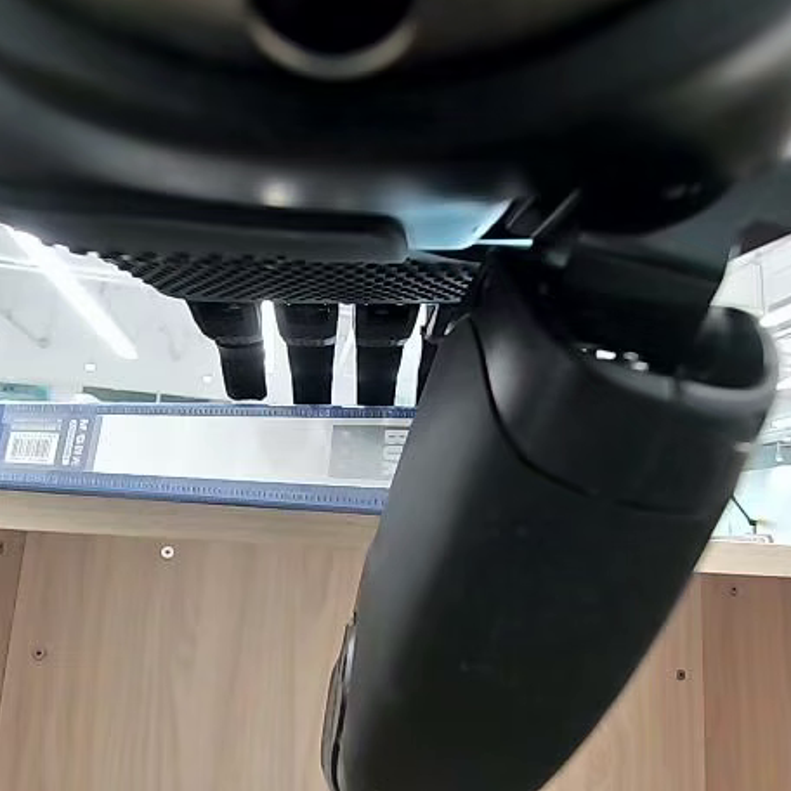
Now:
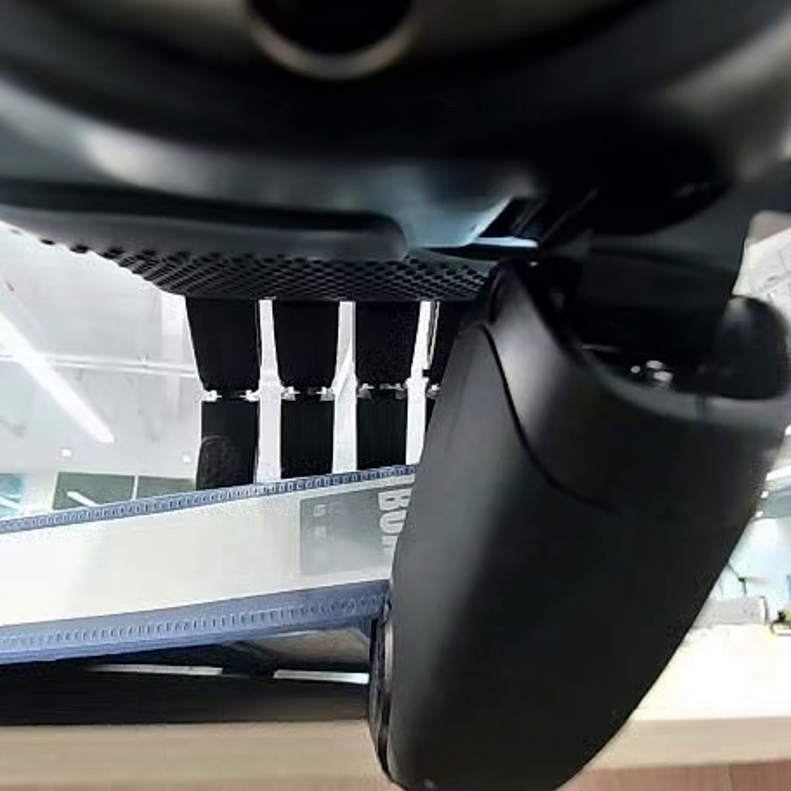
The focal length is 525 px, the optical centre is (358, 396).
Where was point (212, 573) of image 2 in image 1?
hidden
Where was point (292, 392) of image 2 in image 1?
hidden
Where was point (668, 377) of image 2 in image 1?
on the gripper
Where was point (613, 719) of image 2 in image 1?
on the gripper
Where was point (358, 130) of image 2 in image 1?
on the gripper
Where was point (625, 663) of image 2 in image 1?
on the gripper
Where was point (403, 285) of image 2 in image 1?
on the gripper
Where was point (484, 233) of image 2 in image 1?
on the gripper
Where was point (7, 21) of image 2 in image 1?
on the gripper
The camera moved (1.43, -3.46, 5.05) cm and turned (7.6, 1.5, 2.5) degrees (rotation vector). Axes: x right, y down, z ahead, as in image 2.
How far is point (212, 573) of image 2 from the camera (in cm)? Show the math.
In image 1: hidden, so can't triangulate
Depth ~ 11.5 cm
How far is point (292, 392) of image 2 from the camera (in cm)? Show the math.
In image 1: hidden, so can't triangulate
Depth ~ 15.7 cm
